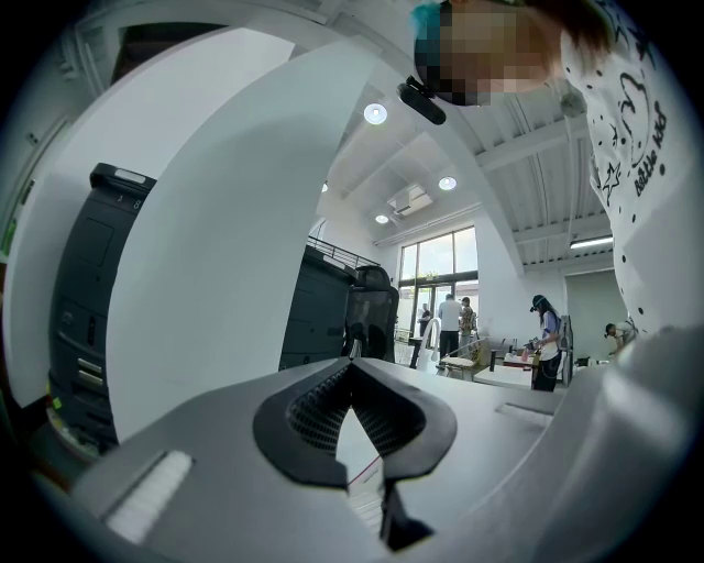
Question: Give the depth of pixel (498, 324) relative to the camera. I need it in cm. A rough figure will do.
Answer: 334 cm.

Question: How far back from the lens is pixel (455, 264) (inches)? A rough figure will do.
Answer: It's about 195 in away.

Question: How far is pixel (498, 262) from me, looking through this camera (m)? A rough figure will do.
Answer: Roughly 3.65 m.

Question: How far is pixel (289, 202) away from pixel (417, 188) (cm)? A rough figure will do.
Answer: Roughly 565 cm in a straight line.

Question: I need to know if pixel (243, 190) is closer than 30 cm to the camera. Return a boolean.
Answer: true

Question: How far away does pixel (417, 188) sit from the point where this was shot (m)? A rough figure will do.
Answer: Pixel (417, 188) sits about 4.67 m away.

